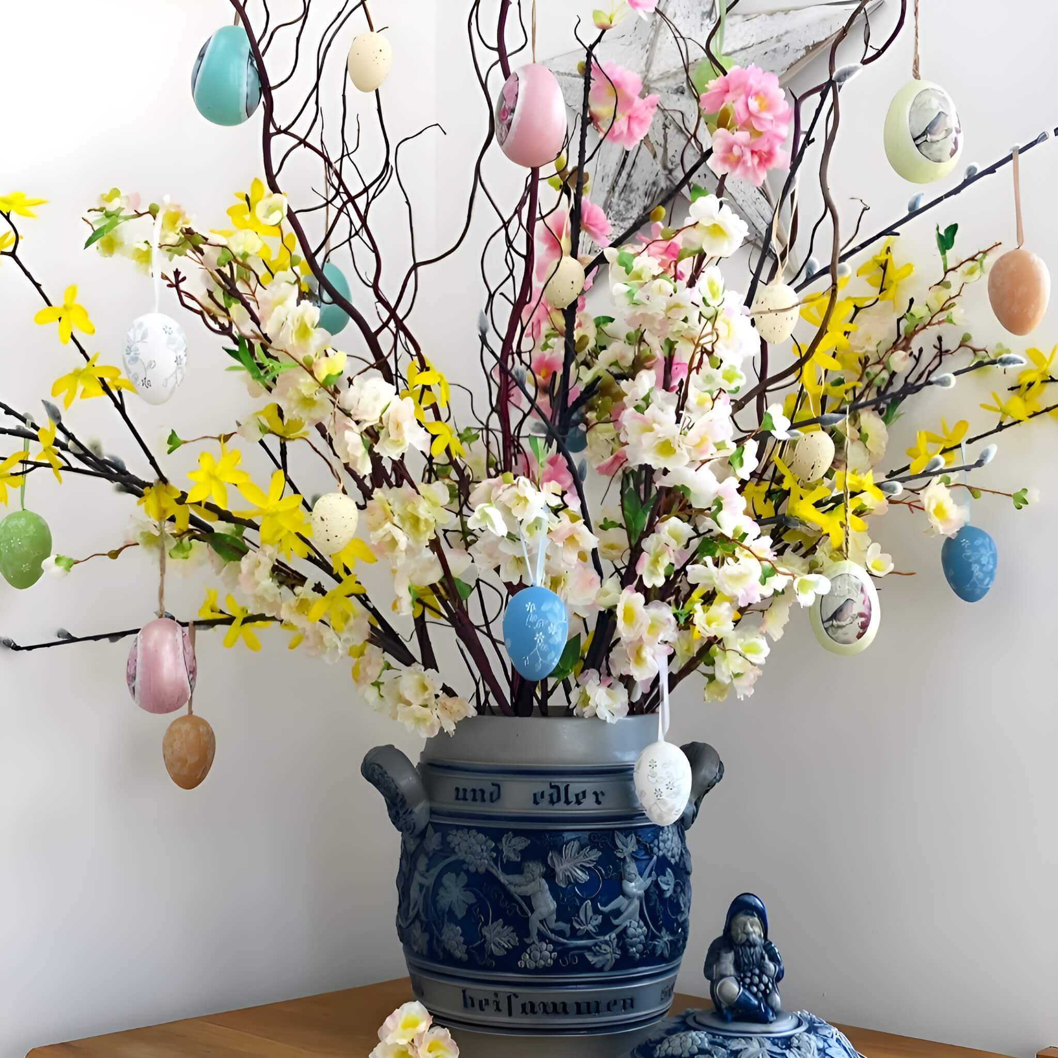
Measured side to side, is the light blue patterned egg at (227, 77) larger than 0.02 m? (yes/no) Answer: Yes
What's the distance to the brown speckled egg at (1019, 290) from the camera position? Measure in m. Number only. Answer: 1.3
